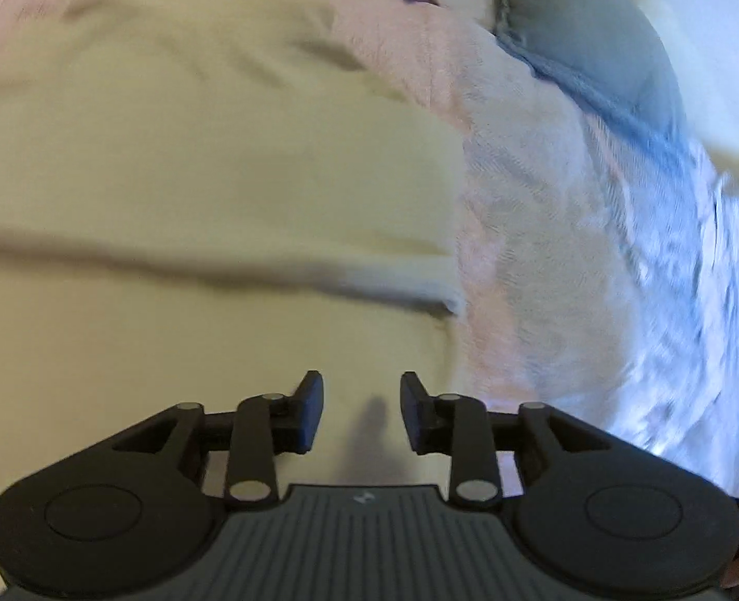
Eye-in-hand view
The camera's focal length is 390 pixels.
(1) Which sits closer to the camera, the point at 553,225 or the grey-blue pillow at 594,43, in this frame?
Solution: The point at 553,225.
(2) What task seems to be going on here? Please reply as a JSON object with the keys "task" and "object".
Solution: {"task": "folding or handling fabric", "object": "pale yellow cloth"}
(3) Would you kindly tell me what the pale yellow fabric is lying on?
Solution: It is lying on a patterned bedcover-like cloth.
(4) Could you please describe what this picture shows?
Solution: A black two-fingered gripper is held above a pale yellow piece of fabric with a fold across it, which lies on a patterned pink, grey and bluish cover, with a grey-blue cushion-like object at the top right.
